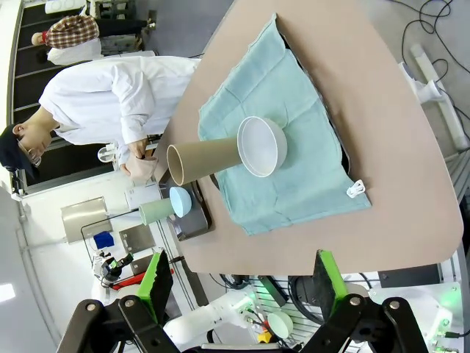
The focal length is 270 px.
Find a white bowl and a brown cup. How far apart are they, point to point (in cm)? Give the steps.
White bowl: at (261, 143), depth ≈ 51.7 cm
Brown cup: at (193, 161), depth ≈ 52.4 cm
Gap in the image plane ≈ 13.9 cm
Depth gap = 52.4 - 51.7 = 0.7 cm
Straight-line distance = √(gap in the image plane² + depth gap²) = √(13.9² + 0.7²) = 13.9 cm
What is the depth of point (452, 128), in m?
0.751
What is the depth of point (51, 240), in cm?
362.2
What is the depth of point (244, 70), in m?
0.498
